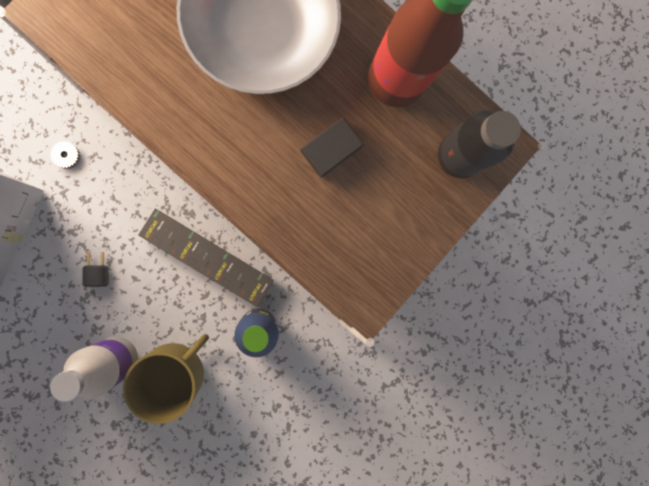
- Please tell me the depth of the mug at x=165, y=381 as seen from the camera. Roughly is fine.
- approx. 94 cm
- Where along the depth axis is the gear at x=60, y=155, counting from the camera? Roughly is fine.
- approx. 93 cm
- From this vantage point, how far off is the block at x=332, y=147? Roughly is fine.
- approx. 67 cm
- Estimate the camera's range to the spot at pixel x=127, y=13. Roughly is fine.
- approx. 68 cm
